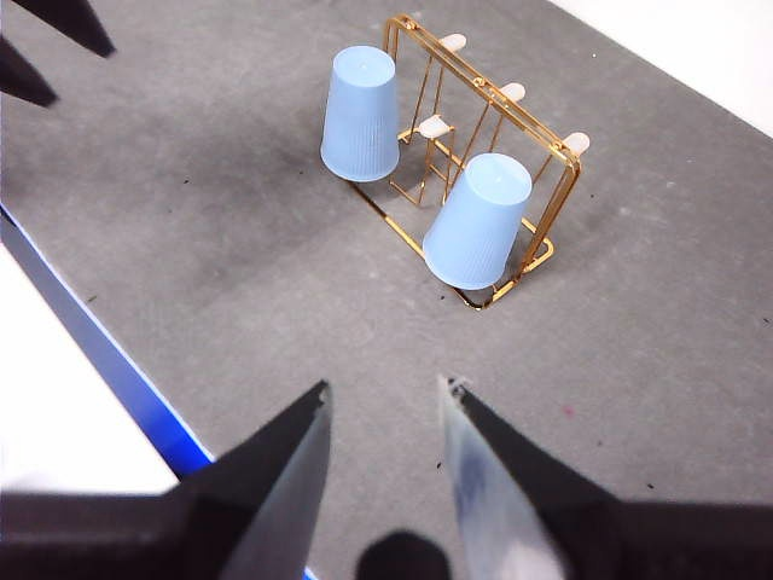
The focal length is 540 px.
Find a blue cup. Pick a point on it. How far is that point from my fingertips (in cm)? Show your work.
Where the fingertips would meet: pixel (395, 393), depth ≈ 13.4 cm
Blue cup: pixel (360, 151), depth ≈ 50.9 cm
Forward = object depth - fingertip depth = 50.9 - 13.4 = 37.5 cm
Right of the fingertips ≈ -3.3 cm
Down from the fingertips ≈ -15.4 cm
Straight-line distance = √(forward² + right² + down²) = √(37.5² + (-3.3)² + (-15.4)²) = 40.7 cm
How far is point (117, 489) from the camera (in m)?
0.425
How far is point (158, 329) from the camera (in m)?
0.491
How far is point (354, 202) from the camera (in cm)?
59.1
